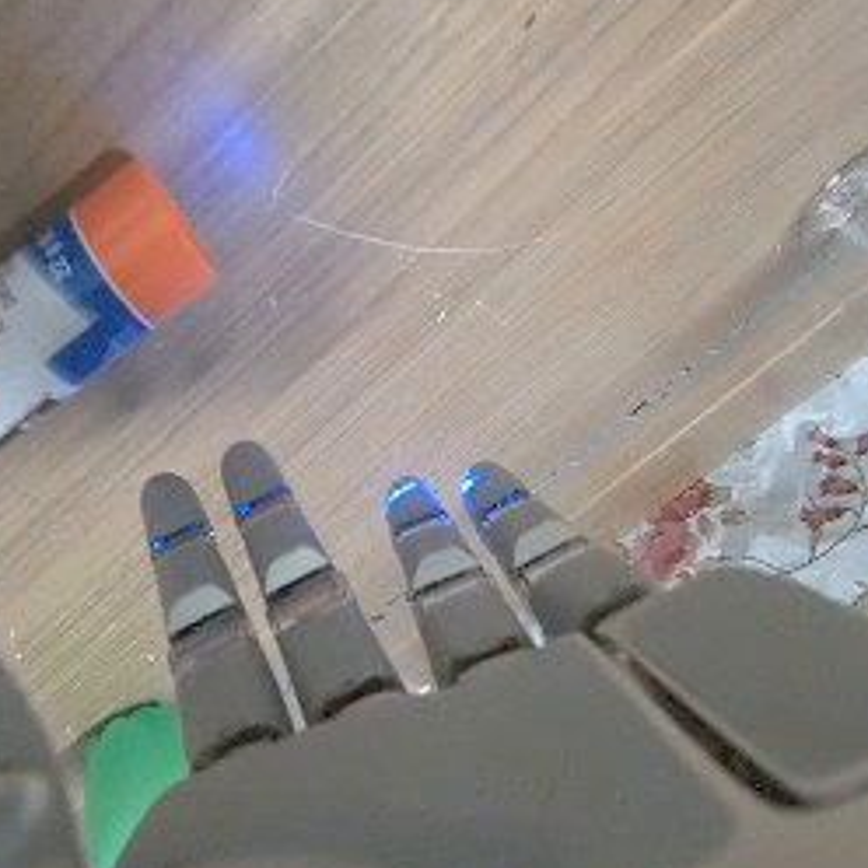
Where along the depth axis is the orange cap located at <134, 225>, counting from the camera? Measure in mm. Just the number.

149

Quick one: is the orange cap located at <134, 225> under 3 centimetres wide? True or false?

true

